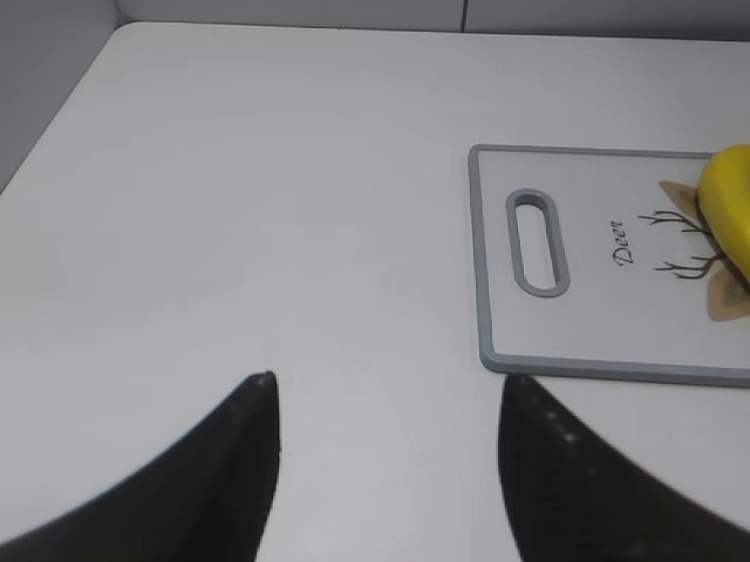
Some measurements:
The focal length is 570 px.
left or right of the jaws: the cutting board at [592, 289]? Right.
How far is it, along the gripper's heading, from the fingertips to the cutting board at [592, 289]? Around 0.279 meters.
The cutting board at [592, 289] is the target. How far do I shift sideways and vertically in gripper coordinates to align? Right: 0.151 meters; down: 0.095 meters.
